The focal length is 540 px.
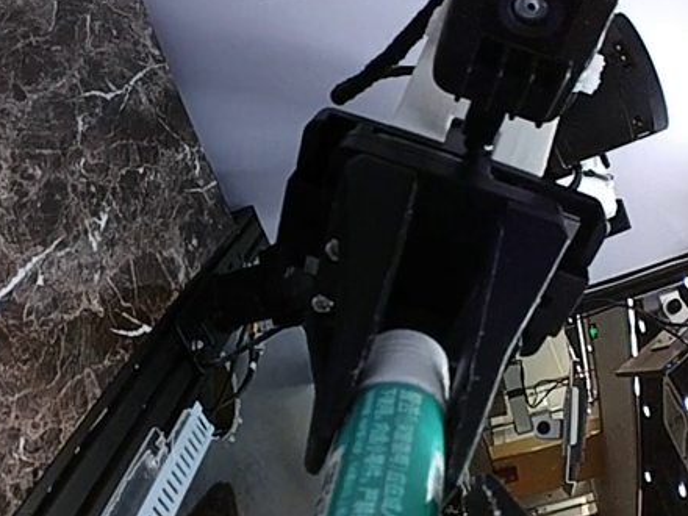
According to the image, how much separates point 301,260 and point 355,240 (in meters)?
0.06

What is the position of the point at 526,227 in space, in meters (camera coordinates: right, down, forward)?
(0.050, -0.008, 0.141)

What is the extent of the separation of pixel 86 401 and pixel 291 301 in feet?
0.74

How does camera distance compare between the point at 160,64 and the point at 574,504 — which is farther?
the point at 574,504

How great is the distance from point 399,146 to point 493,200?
3.3cm

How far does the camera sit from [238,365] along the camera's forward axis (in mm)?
601

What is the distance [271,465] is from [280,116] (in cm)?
45.7

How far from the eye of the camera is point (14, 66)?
364 mm

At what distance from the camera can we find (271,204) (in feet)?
2.54

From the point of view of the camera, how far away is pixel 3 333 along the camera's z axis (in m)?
0.31

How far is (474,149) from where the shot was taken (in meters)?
0.18

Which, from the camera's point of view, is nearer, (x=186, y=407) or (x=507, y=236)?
(x=507, y=236)

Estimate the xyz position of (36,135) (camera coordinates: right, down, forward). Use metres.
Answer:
(-0.251, -0.096, 0.381)

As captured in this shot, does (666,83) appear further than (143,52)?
Yes

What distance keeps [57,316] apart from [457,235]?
33.1cm

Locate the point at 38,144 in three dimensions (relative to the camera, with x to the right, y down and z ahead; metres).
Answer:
(-0.249, -0.088, 0.381)

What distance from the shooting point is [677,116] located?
0.64 m

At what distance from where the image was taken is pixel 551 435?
2.748 ft

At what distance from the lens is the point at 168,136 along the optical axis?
595 millimetres

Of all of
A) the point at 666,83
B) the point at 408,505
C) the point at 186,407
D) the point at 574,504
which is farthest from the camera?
the point at 574,504

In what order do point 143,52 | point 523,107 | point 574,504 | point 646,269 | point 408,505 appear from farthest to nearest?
point 574,504 → point 646,269 → point 143,52 → point 523,107 → point 408,505

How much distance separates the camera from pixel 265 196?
0.77 m

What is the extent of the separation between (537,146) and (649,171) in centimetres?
60.1
